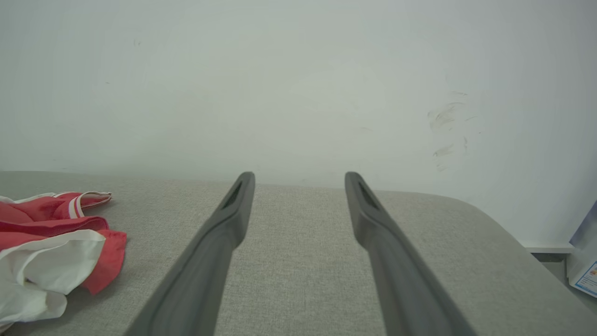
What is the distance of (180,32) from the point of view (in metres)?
0.509

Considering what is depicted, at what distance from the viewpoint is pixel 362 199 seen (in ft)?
0.288

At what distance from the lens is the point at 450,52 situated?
1.632 ft

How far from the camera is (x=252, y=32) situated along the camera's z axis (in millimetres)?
502

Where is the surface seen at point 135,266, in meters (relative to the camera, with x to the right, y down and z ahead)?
(-0.179, 0.111, 0.245)

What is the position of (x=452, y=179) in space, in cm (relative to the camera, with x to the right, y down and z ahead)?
(42.7, 3.7, 61.9)

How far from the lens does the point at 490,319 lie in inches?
8.34

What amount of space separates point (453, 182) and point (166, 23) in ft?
2.710

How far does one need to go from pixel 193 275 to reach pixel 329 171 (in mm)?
579

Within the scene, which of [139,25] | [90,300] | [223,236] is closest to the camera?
[223,236]

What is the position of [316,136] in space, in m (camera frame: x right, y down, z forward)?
(0.049, -0.076, 0.590)

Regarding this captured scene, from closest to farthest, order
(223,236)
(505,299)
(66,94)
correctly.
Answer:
1. (223,236)
2. (505,299)
3. (66,94)

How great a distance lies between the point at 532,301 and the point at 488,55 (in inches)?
20.05

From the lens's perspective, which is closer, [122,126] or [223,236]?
[223,236]

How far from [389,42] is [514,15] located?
0.274 m

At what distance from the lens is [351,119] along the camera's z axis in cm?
56.8

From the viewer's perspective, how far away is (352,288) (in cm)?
23.7

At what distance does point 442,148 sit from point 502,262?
364 mm

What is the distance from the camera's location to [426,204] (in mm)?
408

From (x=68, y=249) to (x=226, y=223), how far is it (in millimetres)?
207

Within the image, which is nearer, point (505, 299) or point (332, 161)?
point (505, 299)

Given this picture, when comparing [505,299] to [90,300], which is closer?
[90,300]

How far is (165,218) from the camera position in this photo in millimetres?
323
